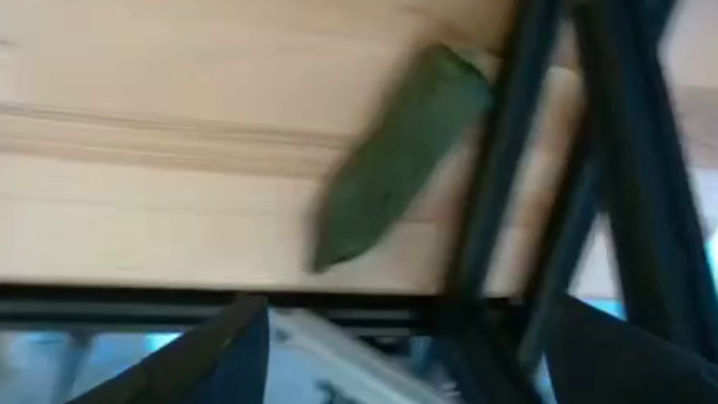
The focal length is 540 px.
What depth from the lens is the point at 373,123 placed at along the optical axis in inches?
9.77

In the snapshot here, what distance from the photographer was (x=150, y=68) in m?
0.225

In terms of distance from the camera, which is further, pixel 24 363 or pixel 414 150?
pixel 24 363

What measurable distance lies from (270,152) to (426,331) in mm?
136

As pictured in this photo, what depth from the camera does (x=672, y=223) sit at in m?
0.157

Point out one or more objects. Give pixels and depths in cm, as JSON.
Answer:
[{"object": "green bean pod", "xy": [396, 158], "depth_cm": 24.8}]

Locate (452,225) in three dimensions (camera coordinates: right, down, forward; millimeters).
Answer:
(48, 12, 277)

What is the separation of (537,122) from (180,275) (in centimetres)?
19.0

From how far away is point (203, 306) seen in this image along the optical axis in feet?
0.916

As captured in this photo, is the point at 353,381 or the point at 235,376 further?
the point at 353,381

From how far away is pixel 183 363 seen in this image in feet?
0.227

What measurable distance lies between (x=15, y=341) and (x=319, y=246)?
0.165 metres

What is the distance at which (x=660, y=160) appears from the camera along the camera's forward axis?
0.164 m

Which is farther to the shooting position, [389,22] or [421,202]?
[421,202]

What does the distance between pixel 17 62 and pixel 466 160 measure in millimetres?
199

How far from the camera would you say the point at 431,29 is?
232 mm

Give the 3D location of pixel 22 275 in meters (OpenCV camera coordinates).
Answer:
(-0.164, 0.036, 0.258)

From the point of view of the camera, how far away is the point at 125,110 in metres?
0.231
